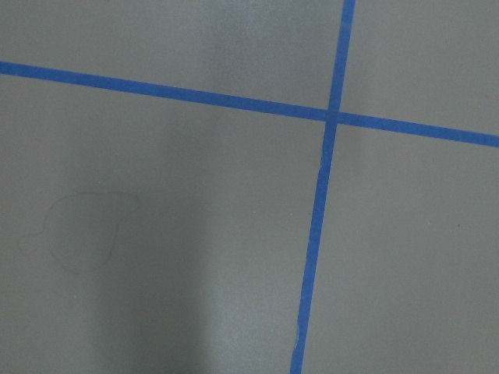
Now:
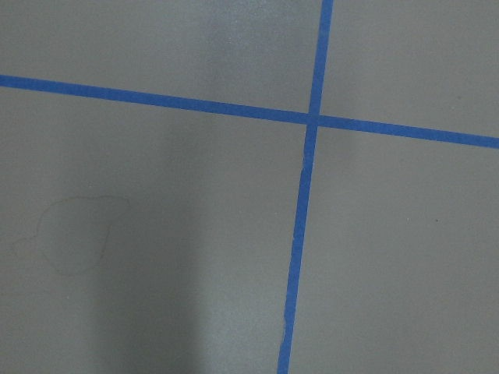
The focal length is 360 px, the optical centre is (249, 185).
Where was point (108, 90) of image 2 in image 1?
[118, 81]
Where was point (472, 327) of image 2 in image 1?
[491, 336]
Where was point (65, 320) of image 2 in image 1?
[69, 321]
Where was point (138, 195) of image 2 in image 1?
[147, 192]
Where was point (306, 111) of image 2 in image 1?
[326, 108]
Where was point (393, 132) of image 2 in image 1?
[416, 131]
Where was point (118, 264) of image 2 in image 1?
[126, 264]
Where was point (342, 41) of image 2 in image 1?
[365, 34]
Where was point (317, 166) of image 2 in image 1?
[336, 165]
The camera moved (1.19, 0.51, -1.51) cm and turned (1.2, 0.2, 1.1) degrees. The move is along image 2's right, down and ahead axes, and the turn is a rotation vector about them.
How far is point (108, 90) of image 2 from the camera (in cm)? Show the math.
Same point in image 1: (118, 81)
Lens distortion: small
With the camera's turn undone = (118, 81) rotated by (-1.2, -0.2, -1.1) degrees = (115, 92)
Disparity in x = 115 − 108 = 7 px, too small to triangulate
Depth ≈ 31.8 cm
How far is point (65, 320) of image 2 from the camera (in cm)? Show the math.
Same point in image 1: (69, 321)
Lens distortion: small
With the camera's turn undone = (69, 321) rotated by (-1.2, -0.2, -1.1) degrees = (69, 333)
Disparity in y = 333 − 320 = 13 px
Pixels from centre = 333 − 185 = 148 px
Depth = (focal length × move down − pixels from centre × move ahead) ÷ disparity = (360 × 0.51 − 148 × (-1.51)) ÷ 13 = (183.6 − (-223.48)) ÷ 13 = 407.08 ÷ 13 = 31.3 cm
